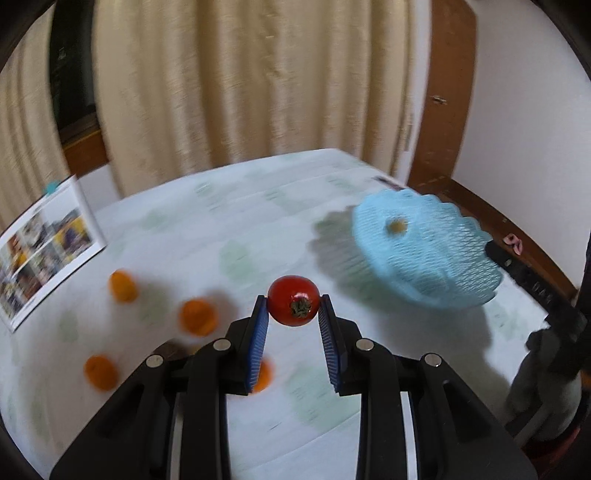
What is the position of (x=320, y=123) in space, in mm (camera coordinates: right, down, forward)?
(99, -449, 756)

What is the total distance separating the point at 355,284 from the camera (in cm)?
25.6

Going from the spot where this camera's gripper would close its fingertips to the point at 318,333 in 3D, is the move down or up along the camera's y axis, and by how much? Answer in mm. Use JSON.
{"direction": "down", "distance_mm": 53}

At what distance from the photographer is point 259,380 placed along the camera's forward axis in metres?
0.155

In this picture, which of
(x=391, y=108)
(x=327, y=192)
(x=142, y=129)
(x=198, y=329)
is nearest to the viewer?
(x=198, y=329)

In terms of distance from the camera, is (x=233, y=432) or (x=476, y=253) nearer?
(x=233, y=432)

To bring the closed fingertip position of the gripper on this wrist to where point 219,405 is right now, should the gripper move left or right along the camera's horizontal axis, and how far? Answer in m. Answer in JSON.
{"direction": "left", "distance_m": 0.022}

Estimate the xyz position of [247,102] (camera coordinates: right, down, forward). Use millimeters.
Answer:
(-147, -449, 611)

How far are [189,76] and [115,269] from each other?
56.1 cm

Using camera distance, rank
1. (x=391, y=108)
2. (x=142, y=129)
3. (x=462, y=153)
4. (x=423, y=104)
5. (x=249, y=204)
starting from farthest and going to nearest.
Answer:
1. (x=462, y=153)
2. (x=423, y=104)
3. (x=391, y=108)
4. (x=142, y=129)
5. (x=249, y=204)

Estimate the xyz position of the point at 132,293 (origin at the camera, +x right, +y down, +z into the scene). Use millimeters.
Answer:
(-197, 61, 223)

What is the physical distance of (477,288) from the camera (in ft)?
0.691

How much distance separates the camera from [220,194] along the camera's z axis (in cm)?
40.1

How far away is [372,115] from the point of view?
80.9 cm

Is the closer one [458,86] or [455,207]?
[455,207]

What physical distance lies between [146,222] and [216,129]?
14.99 inches

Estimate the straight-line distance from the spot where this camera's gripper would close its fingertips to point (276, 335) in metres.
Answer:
0.097

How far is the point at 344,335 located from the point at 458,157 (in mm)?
2602

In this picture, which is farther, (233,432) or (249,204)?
(249,204)

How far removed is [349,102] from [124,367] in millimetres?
969

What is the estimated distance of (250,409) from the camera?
15.3 centimetres

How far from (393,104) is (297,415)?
105.2 centimetres

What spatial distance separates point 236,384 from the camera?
0.064 m

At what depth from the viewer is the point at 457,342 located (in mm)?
188

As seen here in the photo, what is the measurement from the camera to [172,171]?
567 millimetres

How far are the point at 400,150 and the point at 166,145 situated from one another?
97.6 cm

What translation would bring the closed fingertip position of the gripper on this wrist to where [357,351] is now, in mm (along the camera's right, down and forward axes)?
(23, 4, -57)
